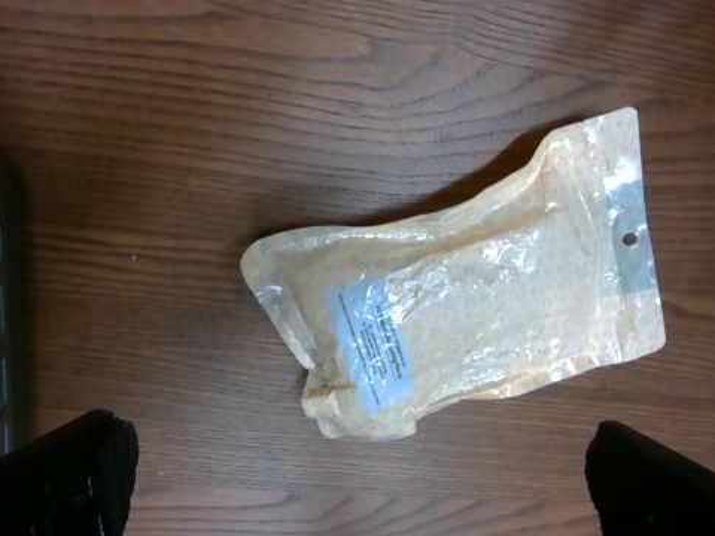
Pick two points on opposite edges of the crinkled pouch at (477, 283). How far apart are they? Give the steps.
Physical span ~ 22.2 cm
Opposite edges: (290, 346), (647, 227)
Span in the image = sqrt((647 - 290)**2 + (346 - 227)**2) = 376 px
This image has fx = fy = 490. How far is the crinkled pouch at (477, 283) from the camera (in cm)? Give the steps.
Distance from the camera = focal length * physical span / span in the image = 490 * 22.2 / 376 = 28.9 cm
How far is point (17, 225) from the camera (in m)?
0.258
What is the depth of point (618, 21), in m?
0.275
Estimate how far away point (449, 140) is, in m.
0.279
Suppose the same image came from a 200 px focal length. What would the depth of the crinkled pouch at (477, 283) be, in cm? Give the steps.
Distance from the camera = focal length * physical span / span in the image = 200 * 22.2 / 376 = 11.8 cm
